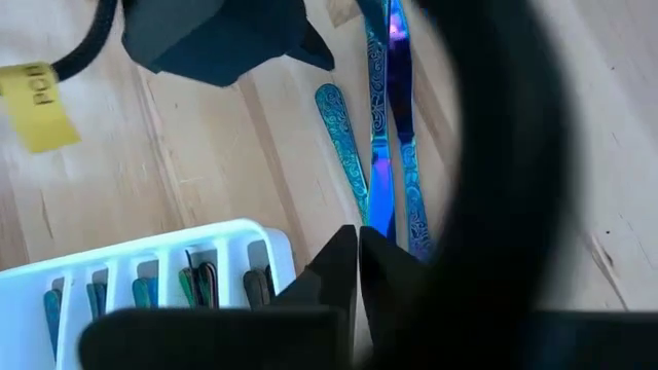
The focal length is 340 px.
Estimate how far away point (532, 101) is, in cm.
19.8
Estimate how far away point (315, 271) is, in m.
0.07
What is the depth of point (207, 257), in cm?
26.5
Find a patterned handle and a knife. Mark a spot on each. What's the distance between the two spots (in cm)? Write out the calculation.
Patterned handle: at (330, 101), depth ≈ 24.1 cm
Knife: at (398, 72), depth ≈ 22.4 cm
Offset in the image plane ≈ 4.8 cm
Depth offset = 24.1 - 22.4 = 1.7 cm
Straight-line distance = √(offset in the image plane² + depth offset²) = √(4.8² + 1.7²) = 5.1 cm
